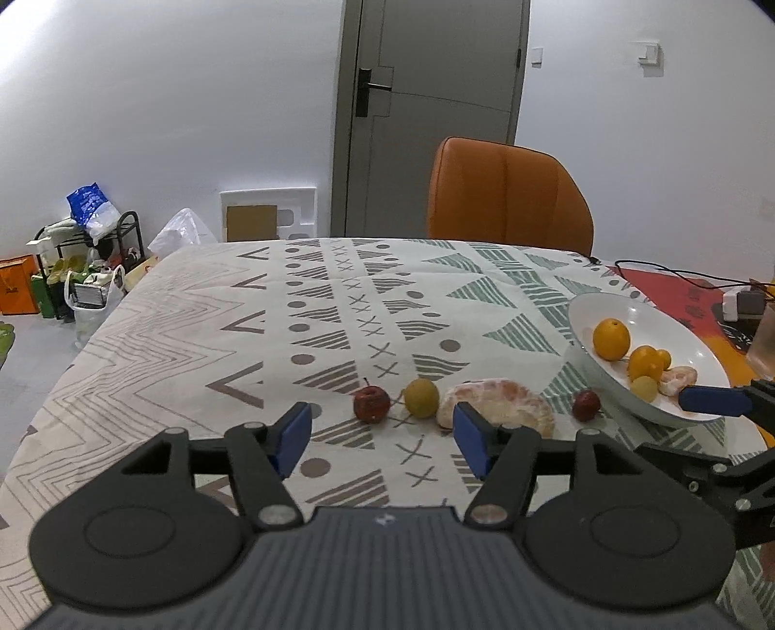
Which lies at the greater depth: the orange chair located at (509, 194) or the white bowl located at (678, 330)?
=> Farther: the orange chair
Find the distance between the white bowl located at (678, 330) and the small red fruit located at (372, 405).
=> Straight line: 37.5 centimetres.
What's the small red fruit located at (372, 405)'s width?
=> About 2.6 centimetres, judging by the image.
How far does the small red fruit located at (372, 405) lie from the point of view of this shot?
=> It's about 23.7 centimetres away.
